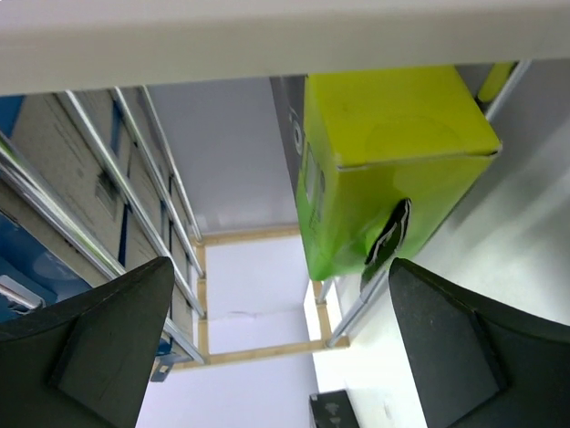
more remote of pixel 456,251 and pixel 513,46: pixel 456,251
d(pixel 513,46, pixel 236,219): 442 mm
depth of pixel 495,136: 107 mm
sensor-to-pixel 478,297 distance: 96 mm
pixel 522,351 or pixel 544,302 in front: pixel 522,351
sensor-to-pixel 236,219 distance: 515 mm
